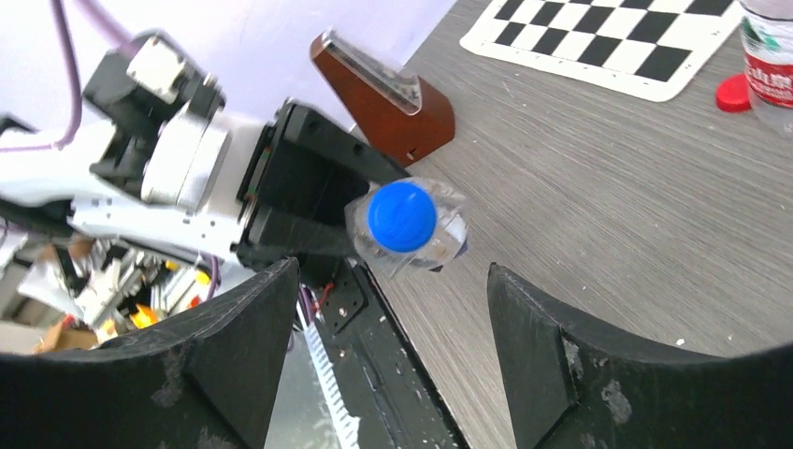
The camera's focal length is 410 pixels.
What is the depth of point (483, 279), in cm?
42.5
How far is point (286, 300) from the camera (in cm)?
13.7
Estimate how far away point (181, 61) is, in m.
0.19
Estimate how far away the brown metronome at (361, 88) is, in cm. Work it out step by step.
Physical size: about 20.1 cm
Edges: (311, 57), (446, 143)
Size in the image = sqrt((446 - 311)^2 + (143 - 57)^2) = 160 px
Distance from the camera = focal length * physical size / size in the image = 410 * 20.1 / 160 = 51.5 cm
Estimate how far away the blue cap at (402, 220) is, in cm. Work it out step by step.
Physical size: about 3.0 cm
Edges: (402, 181), (402, 252)
Size in the image = 252 - 181 = 71 px
Distance from the camera = focal length * physical size / size in the image = 410 * 3.0 / 71 = 17.3 cm
